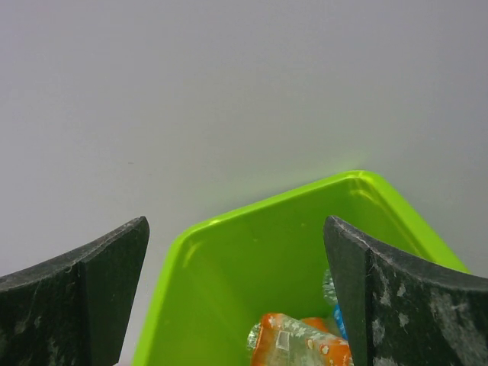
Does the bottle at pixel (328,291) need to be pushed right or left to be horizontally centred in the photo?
left
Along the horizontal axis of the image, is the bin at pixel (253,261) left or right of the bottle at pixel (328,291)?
left
